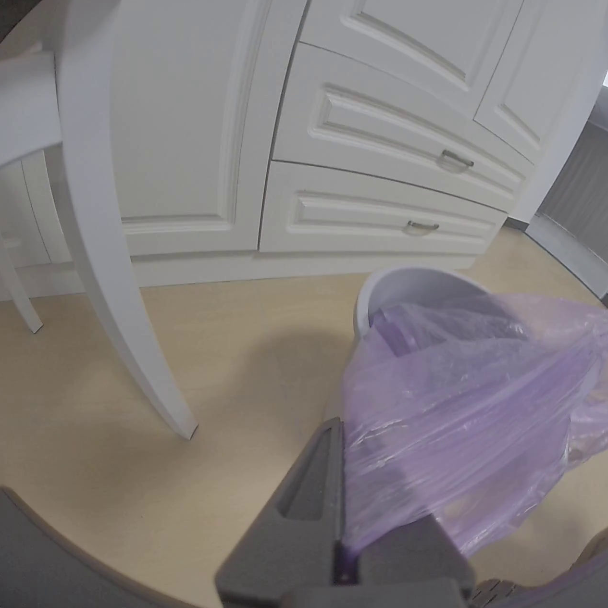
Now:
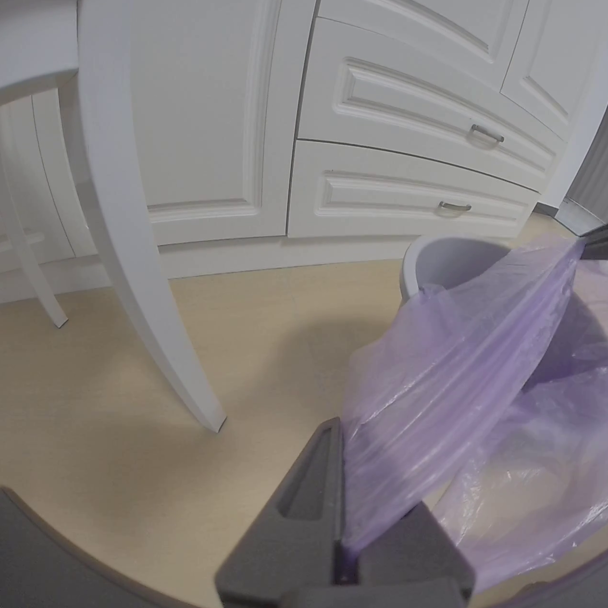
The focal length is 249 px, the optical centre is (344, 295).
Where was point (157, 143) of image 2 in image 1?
[136, 158]
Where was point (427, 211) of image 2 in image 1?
[395, 229]
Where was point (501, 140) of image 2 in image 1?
[471, 164]
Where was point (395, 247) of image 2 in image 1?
[364, 262]
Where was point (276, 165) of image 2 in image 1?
[251, 184]
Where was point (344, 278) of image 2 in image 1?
[313, 291]
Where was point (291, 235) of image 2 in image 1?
[263, 249]
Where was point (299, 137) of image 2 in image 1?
[274, 158]
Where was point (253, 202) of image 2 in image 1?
[226, 218]
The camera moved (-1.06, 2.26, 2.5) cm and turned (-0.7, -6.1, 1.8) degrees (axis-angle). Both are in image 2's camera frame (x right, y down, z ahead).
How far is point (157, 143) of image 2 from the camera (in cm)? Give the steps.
In image 1: (136, 158)
Lens distortion: too large to triangulate
Depth ≈ 26.2 cm
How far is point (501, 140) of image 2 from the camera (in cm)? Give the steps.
In image 1: (471, 164)
Lens distortion: too large to triangulate
Depth ≈ 44.1 cm
